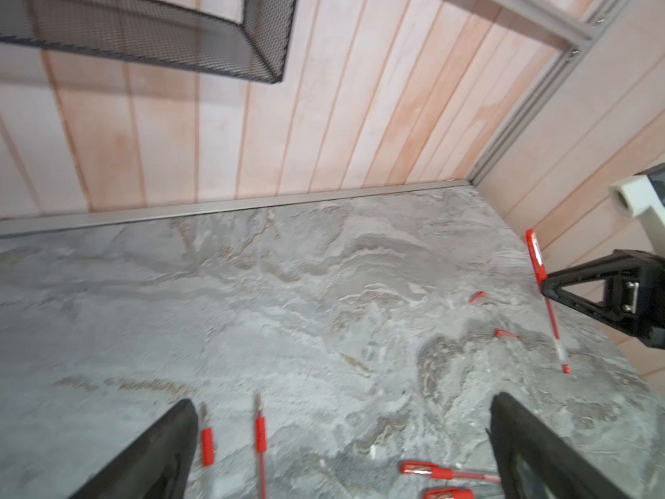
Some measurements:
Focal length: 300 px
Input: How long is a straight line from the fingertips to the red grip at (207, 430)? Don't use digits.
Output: Eleven inches
